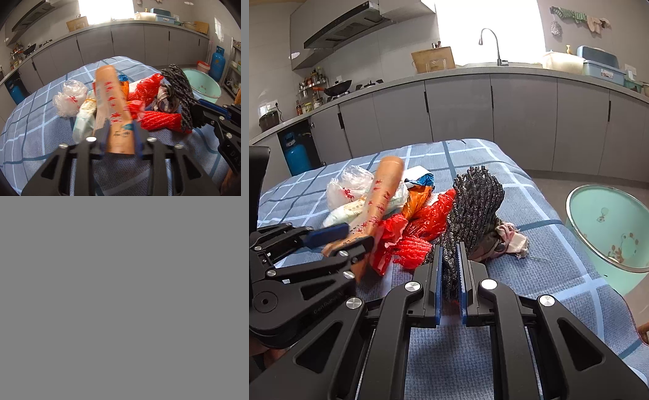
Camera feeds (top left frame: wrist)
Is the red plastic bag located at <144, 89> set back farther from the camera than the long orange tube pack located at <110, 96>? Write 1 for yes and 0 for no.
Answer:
1
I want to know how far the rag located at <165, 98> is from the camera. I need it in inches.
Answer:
6.6 in.
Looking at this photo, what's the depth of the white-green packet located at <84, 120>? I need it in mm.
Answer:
127 mm.
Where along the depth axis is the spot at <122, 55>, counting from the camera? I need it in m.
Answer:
1.130 m.
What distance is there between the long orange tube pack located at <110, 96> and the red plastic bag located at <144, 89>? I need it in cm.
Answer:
9.7 cm.
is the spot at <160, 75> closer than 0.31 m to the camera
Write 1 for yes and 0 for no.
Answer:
1
